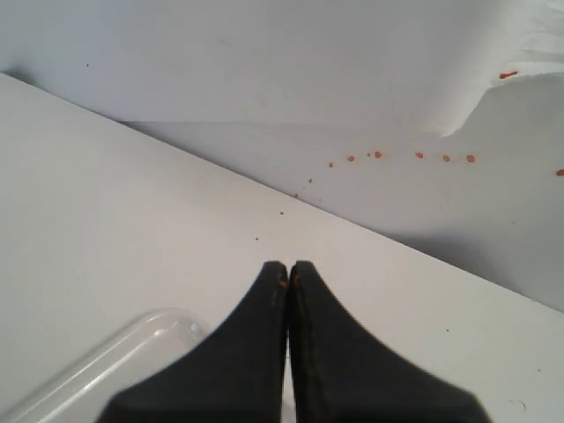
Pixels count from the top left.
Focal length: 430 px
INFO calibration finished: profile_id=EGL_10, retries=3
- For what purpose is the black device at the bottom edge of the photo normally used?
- Grasping and holding objects
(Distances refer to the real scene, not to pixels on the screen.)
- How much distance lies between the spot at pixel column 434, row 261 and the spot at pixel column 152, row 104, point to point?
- About 37.5cm.
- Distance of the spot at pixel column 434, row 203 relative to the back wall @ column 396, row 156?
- About 6.4cm.
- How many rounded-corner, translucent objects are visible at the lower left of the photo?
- There is one such object.
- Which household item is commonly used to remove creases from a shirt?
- A clothes iron
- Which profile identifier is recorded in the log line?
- EGL_10
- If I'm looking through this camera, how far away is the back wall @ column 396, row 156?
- About 43.0cm.
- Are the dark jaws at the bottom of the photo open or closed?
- Closed
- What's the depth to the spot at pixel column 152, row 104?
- About 53.1cm.
